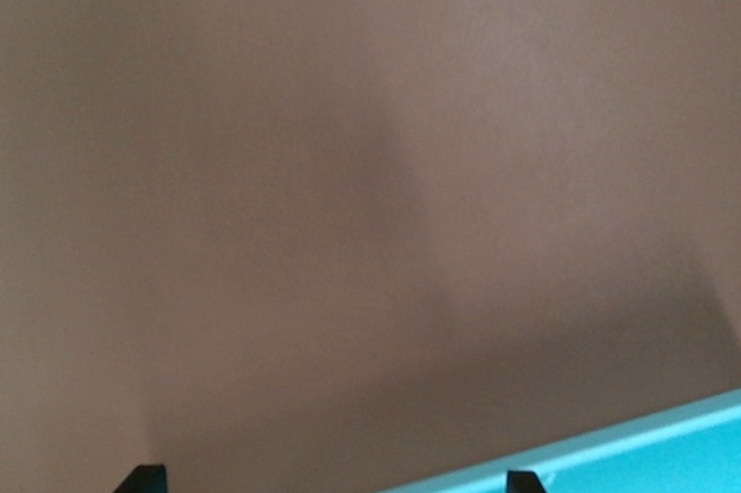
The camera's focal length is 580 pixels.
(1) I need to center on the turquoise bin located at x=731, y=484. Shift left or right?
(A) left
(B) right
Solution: (B) right
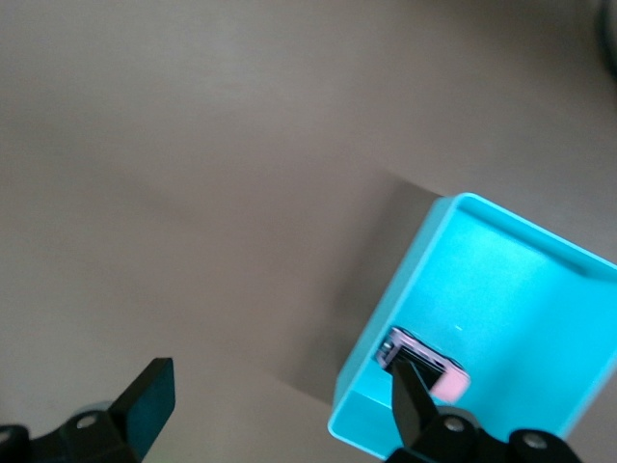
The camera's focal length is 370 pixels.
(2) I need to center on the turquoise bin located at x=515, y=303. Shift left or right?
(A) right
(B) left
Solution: (A) right
